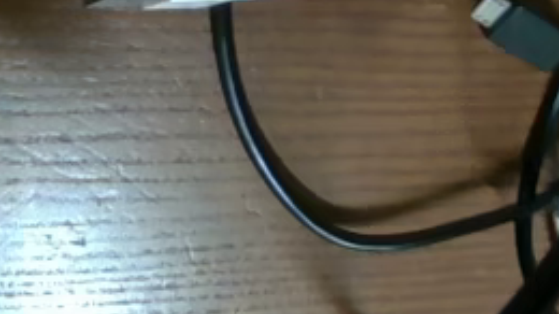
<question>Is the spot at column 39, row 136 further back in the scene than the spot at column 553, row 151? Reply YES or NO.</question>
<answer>NO</answer>
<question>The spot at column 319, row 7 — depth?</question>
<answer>Around 153 mm</answer>
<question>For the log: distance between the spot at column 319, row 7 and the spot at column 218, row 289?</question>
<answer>Around 71 mm</answer>
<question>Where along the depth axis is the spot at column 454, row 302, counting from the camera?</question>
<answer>Around 196 mm</answer>
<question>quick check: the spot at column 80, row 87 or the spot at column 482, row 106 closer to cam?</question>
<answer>The spot at column 80, row 87</answer>
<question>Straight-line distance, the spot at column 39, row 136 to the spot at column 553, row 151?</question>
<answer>Around 127 mm</answer>
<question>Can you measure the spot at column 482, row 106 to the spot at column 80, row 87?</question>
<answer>Around 96 mm</answer>
